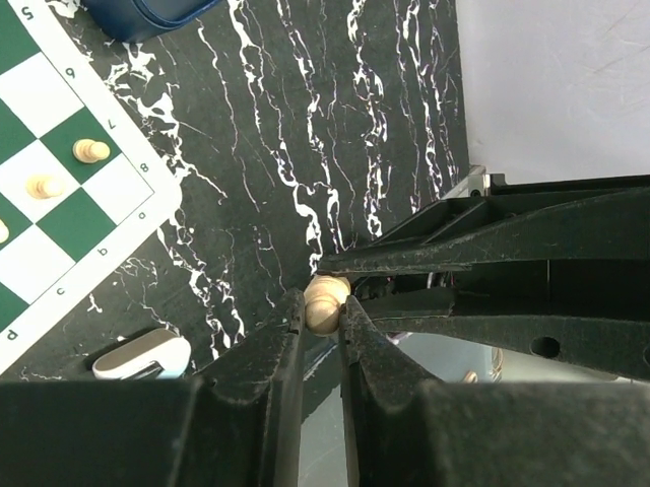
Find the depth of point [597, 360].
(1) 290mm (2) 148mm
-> 2
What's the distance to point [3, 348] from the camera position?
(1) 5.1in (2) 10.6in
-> 2
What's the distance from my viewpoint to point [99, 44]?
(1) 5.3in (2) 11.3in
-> 2
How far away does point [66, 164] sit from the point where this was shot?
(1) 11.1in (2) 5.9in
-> 1
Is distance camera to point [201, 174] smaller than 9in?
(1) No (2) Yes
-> 1
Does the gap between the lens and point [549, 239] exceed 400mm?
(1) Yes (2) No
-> 2
